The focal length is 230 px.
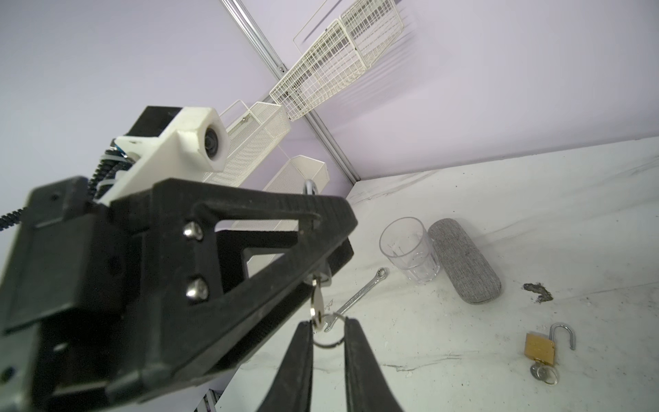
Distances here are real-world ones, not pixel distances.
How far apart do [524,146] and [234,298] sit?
2.001 ft

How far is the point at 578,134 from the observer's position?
1.350ft

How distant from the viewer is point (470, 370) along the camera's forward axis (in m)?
0.297

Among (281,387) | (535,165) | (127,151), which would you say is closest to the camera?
(281,387)

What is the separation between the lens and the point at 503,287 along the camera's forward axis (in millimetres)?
336

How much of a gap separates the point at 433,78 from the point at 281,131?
359 millimetres

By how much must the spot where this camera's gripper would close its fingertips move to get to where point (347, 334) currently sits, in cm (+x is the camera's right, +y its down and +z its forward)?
(0.9, -0.6, -1.3)

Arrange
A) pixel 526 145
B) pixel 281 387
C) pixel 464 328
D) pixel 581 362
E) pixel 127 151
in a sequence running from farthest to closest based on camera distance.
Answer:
pixel 526 145 → pixel 464 328 → pixel 581 362 → pixel 127 151 → pixel 281 387

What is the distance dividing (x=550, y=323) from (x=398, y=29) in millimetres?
495

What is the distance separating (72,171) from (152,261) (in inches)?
22.34

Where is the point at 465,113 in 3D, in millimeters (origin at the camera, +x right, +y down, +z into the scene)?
(304, -175, 503)

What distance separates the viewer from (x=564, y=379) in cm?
24.5

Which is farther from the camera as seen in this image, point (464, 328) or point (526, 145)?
point (526, 145)

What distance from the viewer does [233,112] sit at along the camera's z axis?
2.024 ft

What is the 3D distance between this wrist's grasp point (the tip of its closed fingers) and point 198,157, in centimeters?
11.5

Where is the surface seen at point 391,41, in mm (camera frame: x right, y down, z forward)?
(112, -254, 396)

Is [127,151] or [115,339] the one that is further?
[127,151]

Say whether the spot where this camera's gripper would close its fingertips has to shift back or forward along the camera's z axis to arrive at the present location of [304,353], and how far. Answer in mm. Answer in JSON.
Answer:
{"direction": "back", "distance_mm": 21}

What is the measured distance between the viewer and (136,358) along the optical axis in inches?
2.37

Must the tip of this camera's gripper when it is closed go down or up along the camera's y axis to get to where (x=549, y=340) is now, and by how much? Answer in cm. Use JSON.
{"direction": "down", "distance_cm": 10.1}

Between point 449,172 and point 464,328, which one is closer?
point 464,328

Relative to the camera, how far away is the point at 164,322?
0.065 metres

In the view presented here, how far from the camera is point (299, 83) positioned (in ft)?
2.102

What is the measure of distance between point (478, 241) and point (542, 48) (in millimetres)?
305

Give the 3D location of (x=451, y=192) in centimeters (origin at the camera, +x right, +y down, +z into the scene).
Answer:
(28.4, -1.5, 52.2)

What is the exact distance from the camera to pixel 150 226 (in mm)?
82

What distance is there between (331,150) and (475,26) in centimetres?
50.2
